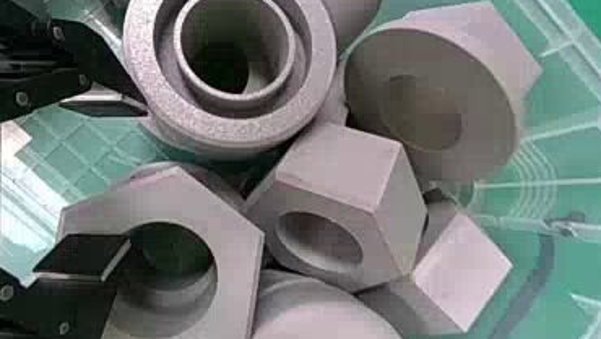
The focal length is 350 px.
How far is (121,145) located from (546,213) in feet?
0.938

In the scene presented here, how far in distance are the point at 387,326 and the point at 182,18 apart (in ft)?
0.582

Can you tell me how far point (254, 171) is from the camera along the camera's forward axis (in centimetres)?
23.6

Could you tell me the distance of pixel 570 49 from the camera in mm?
172

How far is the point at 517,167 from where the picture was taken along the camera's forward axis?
0.251 meters

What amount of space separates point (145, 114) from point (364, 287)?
0.149 metres

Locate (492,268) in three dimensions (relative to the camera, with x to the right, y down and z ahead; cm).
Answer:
(11.3, 5.8, 20.4)

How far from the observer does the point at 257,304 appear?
17.9cm

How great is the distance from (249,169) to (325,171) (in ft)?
0.267

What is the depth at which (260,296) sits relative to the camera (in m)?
0.186

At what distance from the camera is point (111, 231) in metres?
0.146

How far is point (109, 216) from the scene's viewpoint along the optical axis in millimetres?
145

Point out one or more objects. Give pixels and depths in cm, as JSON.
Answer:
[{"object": "chunky hex nut", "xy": [337, 174], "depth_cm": 16.7}]

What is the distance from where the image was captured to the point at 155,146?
0.244 m

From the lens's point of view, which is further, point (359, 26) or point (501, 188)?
point (501, 188)

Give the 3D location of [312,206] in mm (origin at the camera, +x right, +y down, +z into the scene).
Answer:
(6, 18, 169)

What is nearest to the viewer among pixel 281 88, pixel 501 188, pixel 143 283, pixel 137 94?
pixel 137 94

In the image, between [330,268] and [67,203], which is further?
[67,203]
